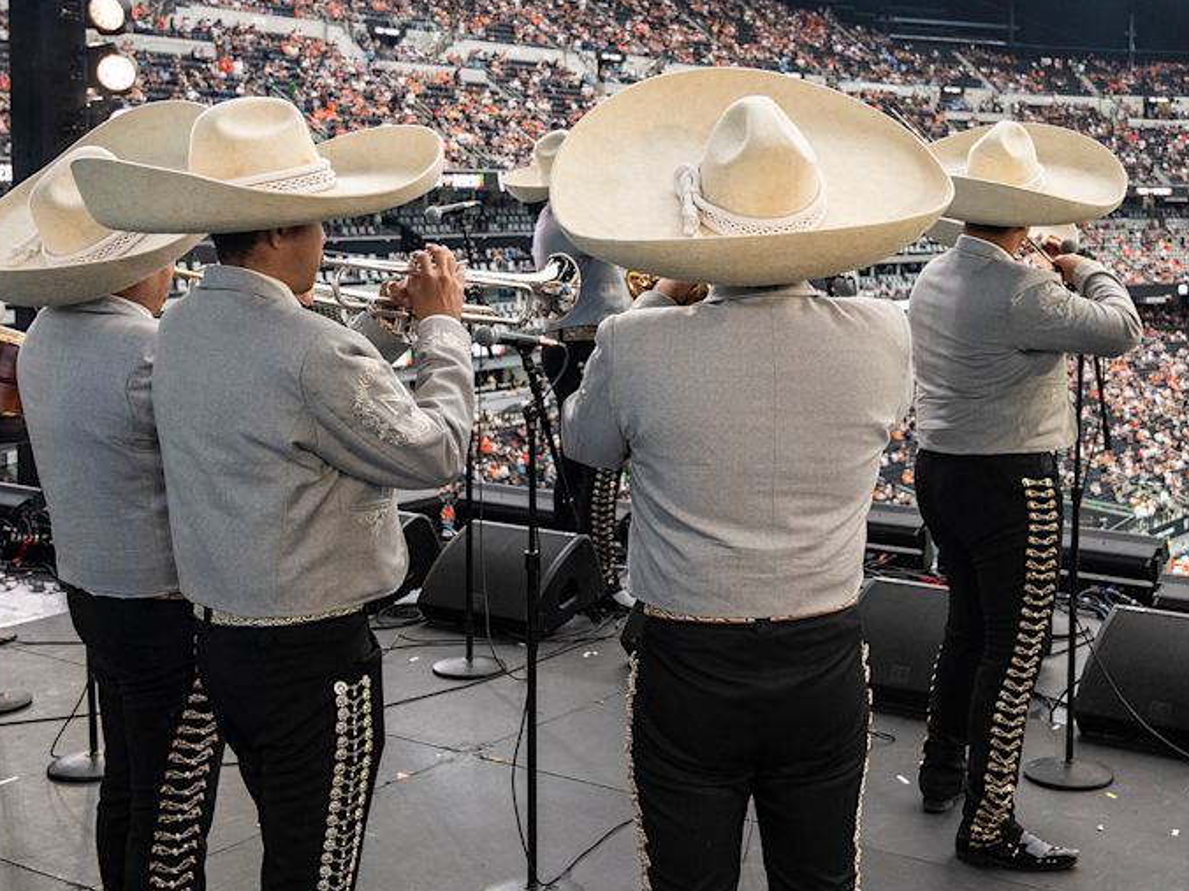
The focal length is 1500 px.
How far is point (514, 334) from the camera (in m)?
3.246
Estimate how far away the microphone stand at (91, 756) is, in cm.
462.1
